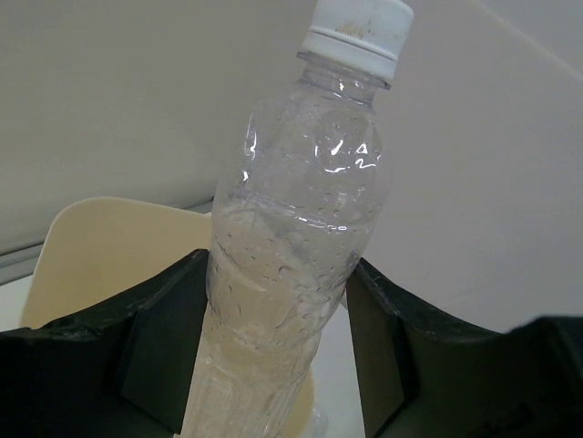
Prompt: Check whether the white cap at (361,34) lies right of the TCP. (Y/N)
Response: Y

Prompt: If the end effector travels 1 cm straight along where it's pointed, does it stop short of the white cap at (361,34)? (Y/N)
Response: Y

